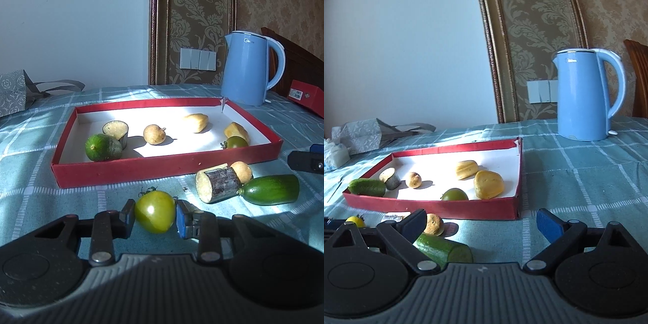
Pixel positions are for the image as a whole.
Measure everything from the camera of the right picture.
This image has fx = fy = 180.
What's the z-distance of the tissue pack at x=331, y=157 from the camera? 19.6 in
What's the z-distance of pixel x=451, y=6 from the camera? 23.8 in
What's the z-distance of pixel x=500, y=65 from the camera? 25.6 in
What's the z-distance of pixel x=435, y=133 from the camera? 27.4 in
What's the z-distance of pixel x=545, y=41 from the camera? 23.5 in
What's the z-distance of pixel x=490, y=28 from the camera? 23.2 in
